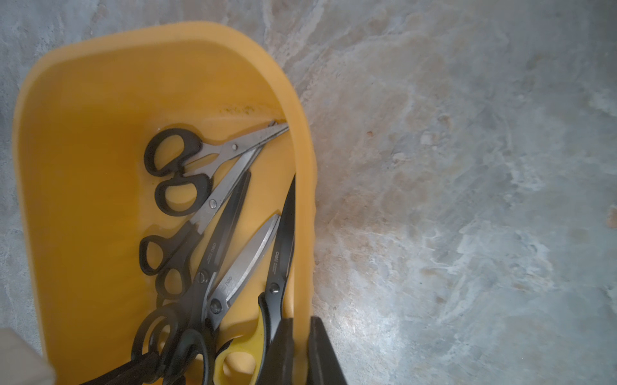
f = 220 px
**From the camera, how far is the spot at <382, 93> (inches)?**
5.0in

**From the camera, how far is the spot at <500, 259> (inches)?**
4.8in

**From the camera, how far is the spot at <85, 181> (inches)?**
5.7in

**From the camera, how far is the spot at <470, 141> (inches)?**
4.7in

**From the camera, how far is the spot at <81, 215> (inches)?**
5.7in

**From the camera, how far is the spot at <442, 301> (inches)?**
5.2in

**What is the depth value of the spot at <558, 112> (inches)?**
4.2in

